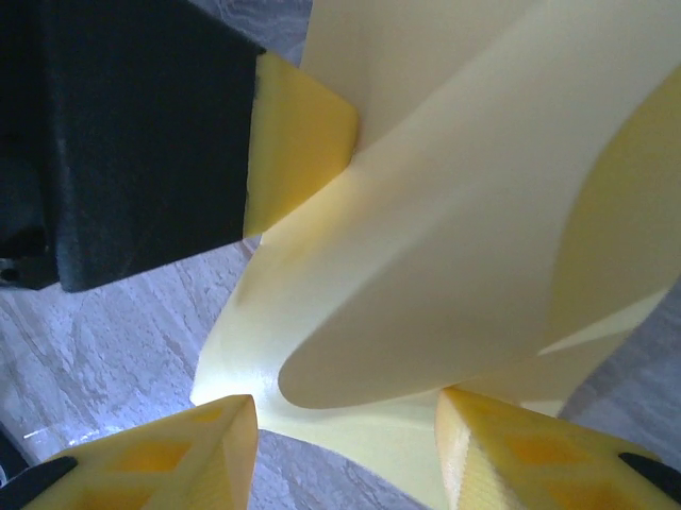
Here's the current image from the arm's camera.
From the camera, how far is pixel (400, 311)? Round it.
Looks like 10 centimeters.

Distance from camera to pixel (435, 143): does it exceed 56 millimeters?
yes

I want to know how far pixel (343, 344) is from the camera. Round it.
Roughly 11 centimeters from the viewpoint.

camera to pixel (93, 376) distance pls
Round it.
20 centimeters, roughly.

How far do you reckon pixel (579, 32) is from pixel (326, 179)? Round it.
It comes to 6 centimeters.

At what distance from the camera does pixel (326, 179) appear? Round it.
Roughly 10 centimeters.

